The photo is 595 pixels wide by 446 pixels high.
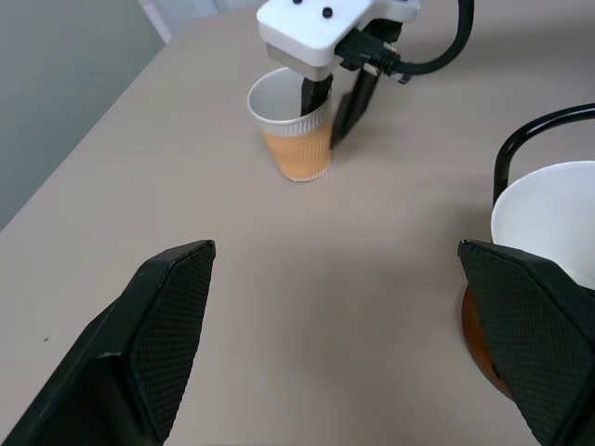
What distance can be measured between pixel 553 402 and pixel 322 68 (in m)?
0.200

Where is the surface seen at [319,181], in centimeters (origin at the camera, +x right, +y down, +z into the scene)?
(2.1, -4.1, 35.2)

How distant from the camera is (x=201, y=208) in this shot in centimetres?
39.3

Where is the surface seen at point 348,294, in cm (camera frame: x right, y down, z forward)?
(3.8, 5.2, 27.4)

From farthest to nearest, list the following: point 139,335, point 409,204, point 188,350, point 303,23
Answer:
point 409,204, point 303,23, point 188,350, point 139,335

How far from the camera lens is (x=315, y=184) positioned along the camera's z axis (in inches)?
13.84

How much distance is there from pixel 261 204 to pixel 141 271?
28.8 centimetres

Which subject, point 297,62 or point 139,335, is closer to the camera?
point 139,335

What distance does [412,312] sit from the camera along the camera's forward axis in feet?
0.815

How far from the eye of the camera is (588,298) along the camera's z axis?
0.217 feet

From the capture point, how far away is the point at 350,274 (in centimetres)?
28.2

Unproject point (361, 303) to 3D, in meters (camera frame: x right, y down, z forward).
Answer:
(0.046, 0.057, 0.266)

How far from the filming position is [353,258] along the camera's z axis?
290 mm

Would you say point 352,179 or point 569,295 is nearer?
point 569,295

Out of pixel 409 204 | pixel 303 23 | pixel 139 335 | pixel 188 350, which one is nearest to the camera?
pixel 139 335

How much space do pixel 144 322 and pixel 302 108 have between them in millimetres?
267

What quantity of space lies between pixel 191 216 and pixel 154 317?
0.338 m

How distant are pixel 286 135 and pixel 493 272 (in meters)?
0.241

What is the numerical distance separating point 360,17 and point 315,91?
8.2 cm

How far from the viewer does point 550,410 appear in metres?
0.067

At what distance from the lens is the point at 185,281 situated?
0.080m

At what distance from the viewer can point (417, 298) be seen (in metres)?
0.252

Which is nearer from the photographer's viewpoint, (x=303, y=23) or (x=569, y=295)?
(x=569, y=295)
